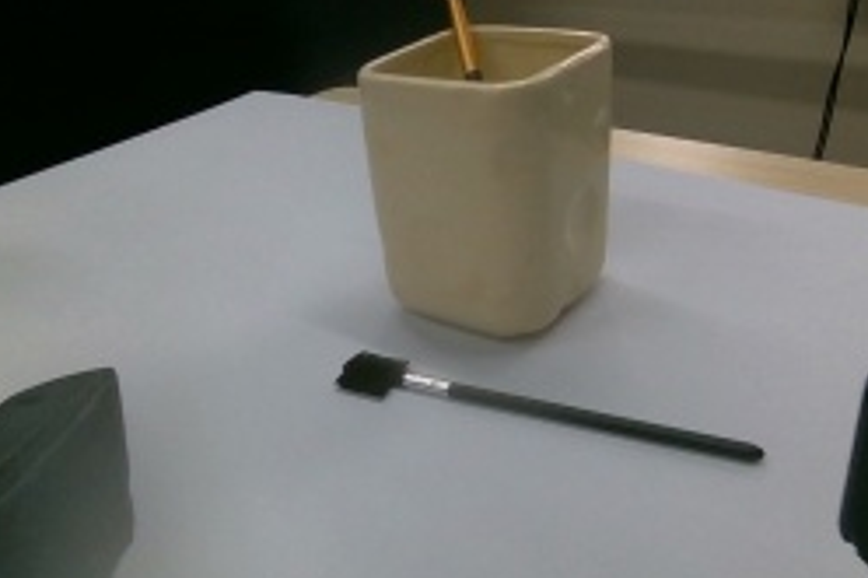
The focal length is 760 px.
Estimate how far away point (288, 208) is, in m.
0.474
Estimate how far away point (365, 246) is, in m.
0.417
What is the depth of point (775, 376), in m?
0.288
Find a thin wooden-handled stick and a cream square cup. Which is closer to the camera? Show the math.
Thin wooden-handled stick: pixel (456, 19), depth ≈ 33.3 cm
Cream square cup: pixel (488, 183), depth ≈ 28.0 cm
Comparison: 28.0 < 33.3
Closer to the camera: cream square cup
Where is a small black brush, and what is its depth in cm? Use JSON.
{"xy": [547, 404], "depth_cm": 28.4}
